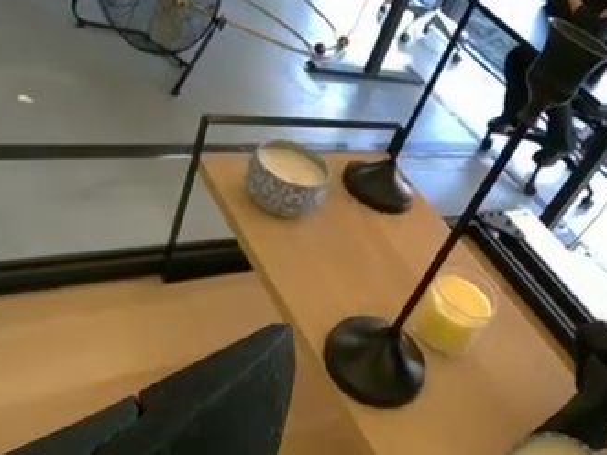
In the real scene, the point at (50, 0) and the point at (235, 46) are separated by 0.75 m, point to point.
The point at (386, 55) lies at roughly 3.16 m from the camera.
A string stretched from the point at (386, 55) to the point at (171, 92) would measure 1.24 m.
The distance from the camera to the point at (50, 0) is 2.65 m.
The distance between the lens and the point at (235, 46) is 2.91 m.
